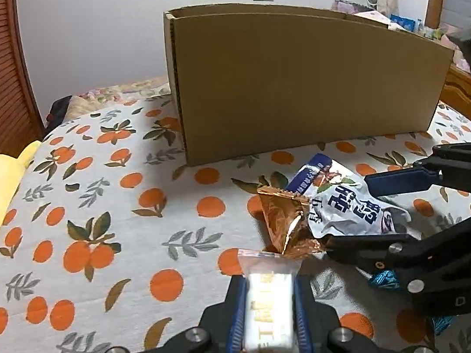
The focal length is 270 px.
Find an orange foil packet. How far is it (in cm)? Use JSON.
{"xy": [285, 210], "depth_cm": 16.8}
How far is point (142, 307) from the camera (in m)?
0.129
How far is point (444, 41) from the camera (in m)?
1.192
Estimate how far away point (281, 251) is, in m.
0.156
